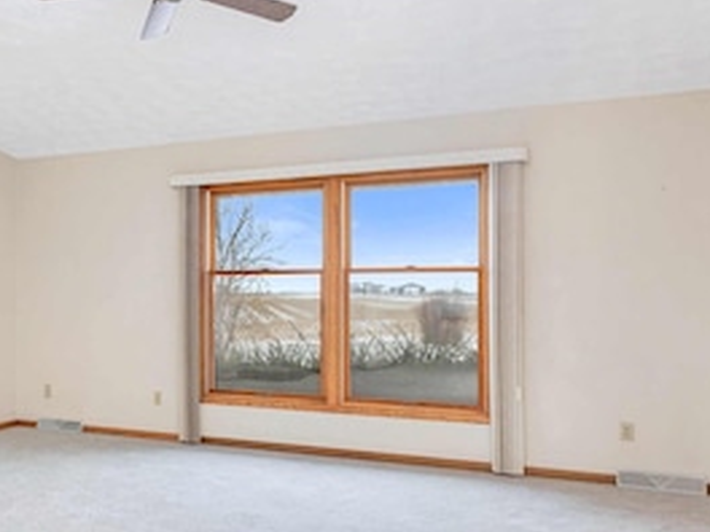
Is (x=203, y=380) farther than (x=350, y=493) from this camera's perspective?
Yes

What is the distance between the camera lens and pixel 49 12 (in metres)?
4.42

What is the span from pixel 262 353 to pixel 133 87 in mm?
2324

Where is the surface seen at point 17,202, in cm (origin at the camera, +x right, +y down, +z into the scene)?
(-299, -57, 676)

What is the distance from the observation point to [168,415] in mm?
6361

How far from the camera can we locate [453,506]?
473cm

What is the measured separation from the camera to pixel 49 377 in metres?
6.65

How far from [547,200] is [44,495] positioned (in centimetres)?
365

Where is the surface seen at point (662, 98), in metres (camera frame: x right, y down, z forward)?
(1.76, -1.00, 5.48)

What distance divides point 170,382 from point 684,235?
3.66 meters

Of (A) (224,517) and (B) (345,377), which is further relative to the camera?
(B) (345,377)

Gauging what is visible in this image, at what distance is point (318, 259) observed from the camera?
6244 mm

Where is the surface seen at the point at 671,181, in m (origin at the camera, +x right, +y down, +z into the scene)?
(1.80, -0.50, 5.46)

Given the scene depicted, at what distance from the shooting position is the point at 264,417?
6.16m

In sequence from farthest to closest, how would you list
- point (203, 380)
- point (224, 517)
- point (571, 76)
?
point (203, 380) > point (571, 76) > point (224, 517)

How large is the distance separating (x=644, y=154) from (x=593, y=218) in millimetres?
470

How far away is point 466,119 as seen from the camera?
575 centimetres

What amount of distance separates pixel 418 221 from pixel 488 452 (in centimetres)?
168

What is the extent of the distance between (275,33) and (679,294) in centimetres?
287

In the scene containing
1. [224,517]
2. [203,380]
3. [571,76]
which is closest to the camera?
[224,517]

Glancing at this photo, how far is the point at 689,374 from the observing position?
5397mm

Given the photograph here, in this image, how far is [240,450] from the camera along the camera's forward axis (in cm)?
609

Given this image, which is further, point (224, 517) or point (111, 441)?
point (111, 441)
